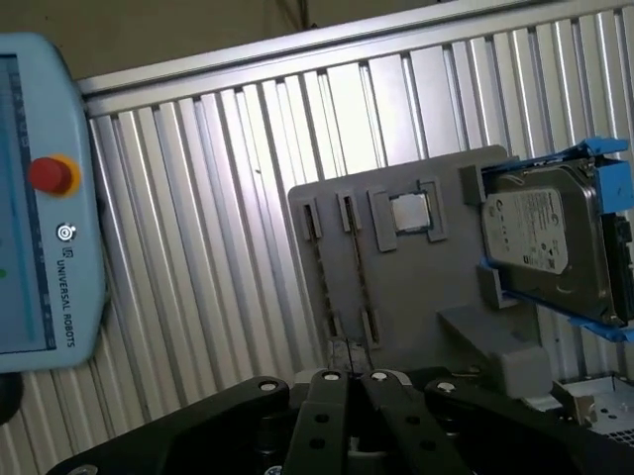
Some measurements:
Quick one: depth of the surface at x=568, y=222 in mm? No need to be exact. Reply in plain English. I'd estimate 240 mm.
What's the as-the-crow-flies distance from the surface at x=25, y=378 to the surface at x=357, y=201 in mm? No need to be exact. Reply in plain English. I'd say 369 mm.
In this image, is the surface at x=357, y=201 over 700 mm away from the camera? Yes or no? no
